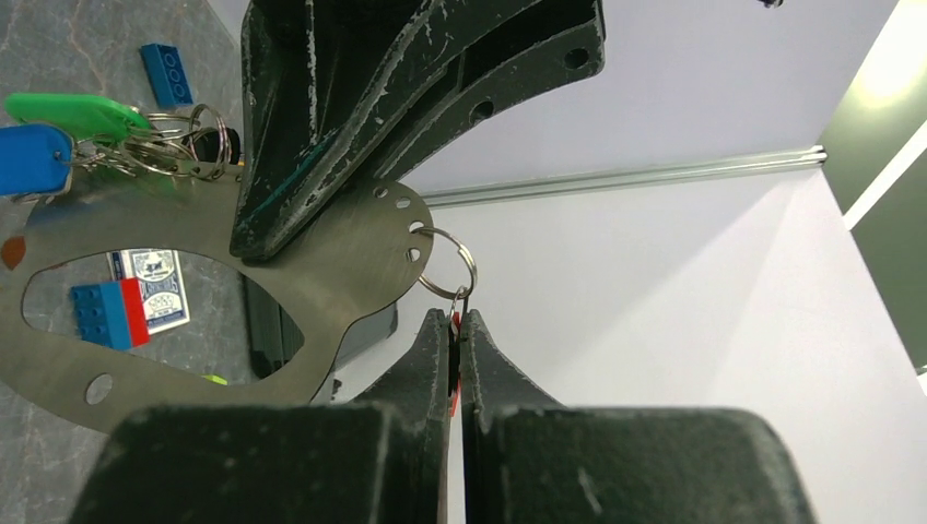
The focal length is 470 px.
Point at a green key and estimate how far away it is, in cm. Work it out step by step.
Location: (87, 115)
Opposite edges: (77, 139), (78, 94)
Apparent size = sqrt((78 - 77)^2 + (139 - 94)^2) = 45 px
Physical size: about 1.3 cm
Distance = focal length * physical size / apparent size = 470 * 1.3 / 45 = 13.6 cm
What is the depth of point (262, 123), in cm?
13.8
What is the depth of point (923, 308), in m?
2.114
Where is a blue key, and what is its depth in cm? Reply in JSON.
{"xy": [36, 146], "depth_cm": 13.8}
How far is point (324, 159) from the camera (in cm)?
12.5
